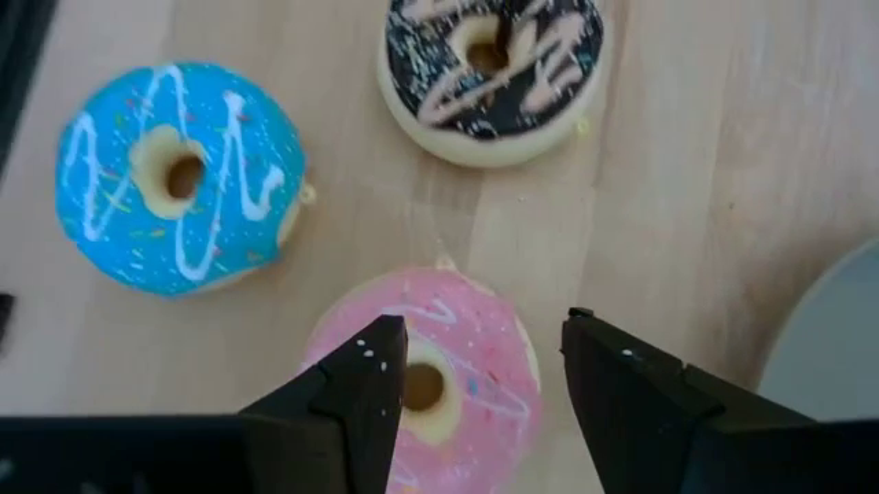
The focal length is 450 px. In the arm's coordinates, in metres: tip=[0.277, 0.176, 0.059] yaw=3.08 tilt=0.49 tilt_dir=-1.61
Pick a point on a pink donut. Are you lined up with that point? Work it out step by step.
Pink donut: pixel (437, 378)
Going straight down, the gripper lands at: (474, 319)
Gap right in the picture ≈ -0.012 m
Gap up in the picture ≈ -0.021 m
Picture right, in the arm's axes = (cos(yaw), sin(yaw)) = (cos(3.08), sin(3.08)) = (-0.998, 0.062)
Picture up, in the arm's axes = (-sin(yaw), cos(yaw)) = (-0.062, -0.998)
Move = gap right × picture right + gap up × picture up = -0.012 × (-0.998, 0.062) + (-0.021) × (-0.062, -0.998) = (0.013, 0.020) m
Goal = tip + move = (0.277, 0.176) + (0.013, 0.020) = (0.290, 0.196) m
Distance to move = √(0.013² + 0.020²) = 0.024 m
Lined up (within 0.02 m)? 0.024 ≥ 0.02, so no
